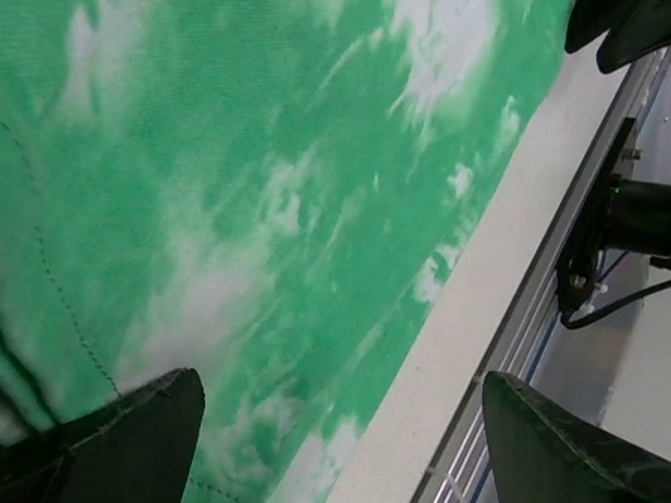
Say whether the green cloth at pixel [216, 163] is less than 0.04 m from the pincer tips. No
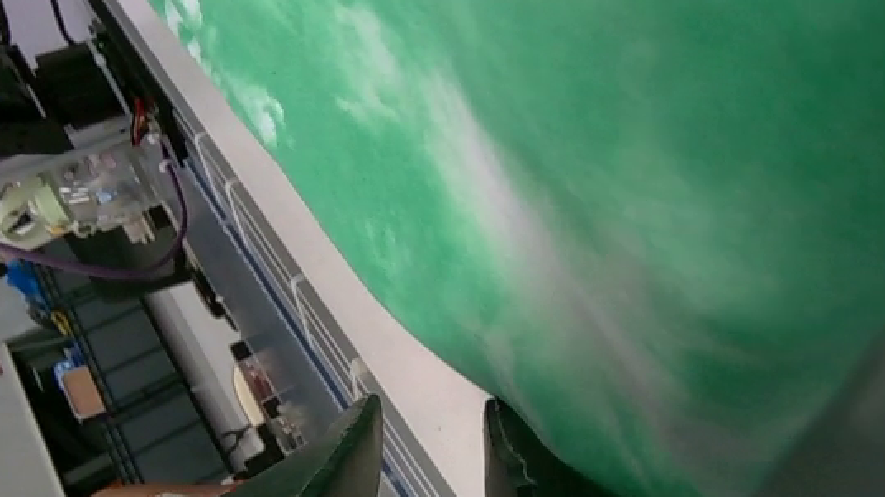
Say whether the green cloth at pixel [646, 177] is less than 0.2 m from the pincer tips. Yes
